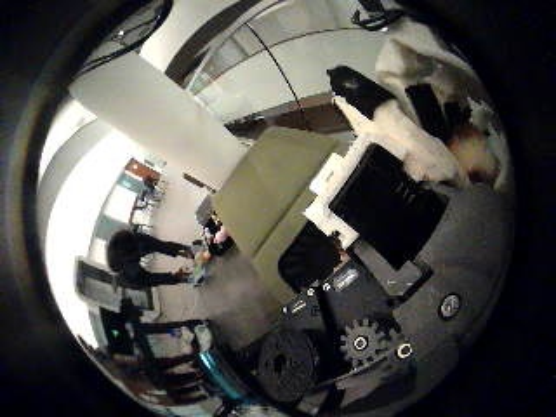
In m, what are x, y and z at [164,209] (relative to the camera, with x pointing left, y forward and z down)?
(3.813, 3.580, 0.152)

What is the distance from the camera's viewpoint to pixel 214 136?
0.953 metres

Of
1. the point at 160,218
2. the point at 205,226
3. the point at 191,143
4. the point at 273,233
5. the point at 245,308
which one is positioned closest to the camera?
the point at 273,233

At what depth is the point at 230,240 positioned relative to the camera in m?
1.339

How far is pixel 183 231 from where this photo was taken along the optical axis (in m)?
2.231

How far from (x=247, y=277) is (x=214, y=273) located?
50.8 centimetres

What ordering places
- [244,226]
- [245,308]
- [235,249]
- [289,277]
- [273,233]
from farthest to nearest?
[235,249], [245,308], [244,226], [273,233], [289,277]

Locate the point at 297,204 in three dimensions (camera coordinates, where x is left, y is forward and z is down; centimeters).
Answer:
(-9.4, 58.2, -0.3)

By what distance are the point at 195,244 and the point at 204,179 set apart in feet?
3.038

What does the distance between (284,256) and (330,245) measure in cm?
18.4

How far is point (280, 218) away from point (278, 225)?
1.30 inches

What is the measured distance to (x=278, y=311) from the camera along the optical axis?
866 mm

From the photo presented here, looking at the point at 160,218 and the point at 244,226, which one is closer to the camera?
the point at 244,226

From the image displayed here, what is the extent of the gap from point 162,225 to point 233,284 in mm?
3689

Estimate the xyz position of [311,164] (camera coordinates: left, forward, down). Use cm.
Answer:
(-17.0, 61.3, -19.8)

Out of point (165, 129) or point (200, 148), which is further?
point (200, 148)

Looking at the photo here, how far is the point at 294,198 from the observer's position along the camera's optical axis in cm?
59.9

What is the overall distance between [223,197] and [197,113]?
0.663m

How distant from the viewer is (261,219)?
0.651 metres

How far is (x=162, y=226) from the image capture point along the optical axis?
3.133 m

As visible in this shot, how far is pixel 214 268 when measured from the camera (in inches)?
53.18

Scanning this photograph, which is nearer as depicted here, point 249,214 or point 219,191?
point 249,214

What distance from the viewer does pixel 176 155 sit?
837 millimetres
